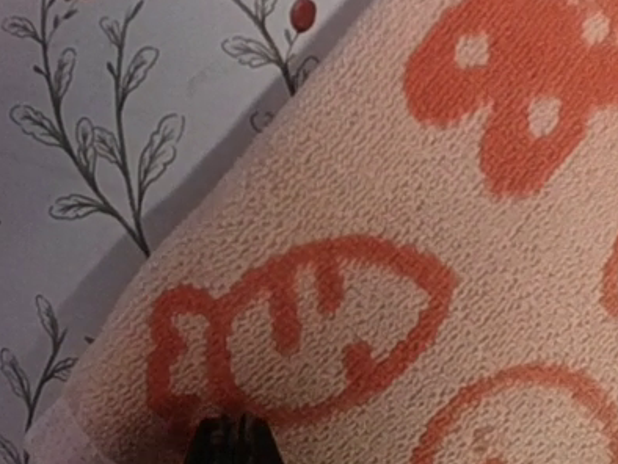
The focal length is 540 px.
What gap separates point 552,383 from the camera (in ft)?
0.327

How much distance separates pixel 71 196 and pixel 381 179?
6.9 centimetres

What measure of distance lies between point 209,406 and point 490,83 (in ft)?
0.274

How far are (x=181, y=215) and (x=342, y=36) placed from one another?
51 mm

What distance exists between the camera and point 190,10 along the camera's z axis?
0.109 meters

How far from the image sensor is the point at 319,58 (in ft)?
0.352

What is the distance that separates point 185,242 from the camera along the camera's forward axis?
105 millimetres

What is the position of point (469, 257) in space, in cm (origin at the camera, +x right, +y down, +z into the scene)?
(3.1, 0.5, 9.9)

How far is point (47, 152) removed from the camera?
114mm

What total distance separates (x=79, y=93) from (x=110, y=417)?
74mm

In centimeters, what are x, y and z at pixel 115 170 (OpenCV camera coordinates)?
(-4.3, -1.3, 11.2)

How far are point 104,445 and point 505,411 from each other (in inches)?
3.34

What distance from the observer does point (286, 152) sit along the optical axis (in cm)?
10.1

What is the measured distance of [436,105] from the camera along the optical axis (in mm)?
98

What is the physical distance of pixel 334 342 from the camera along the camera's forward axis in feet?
0.333

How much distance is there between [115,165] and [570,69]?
3.89 inches

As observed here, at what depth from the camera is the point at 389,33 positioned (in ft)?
0.322

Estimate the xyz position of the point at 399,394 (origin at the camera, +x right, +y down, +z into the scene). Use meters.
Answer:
(0.018, 0.032, 0.101)
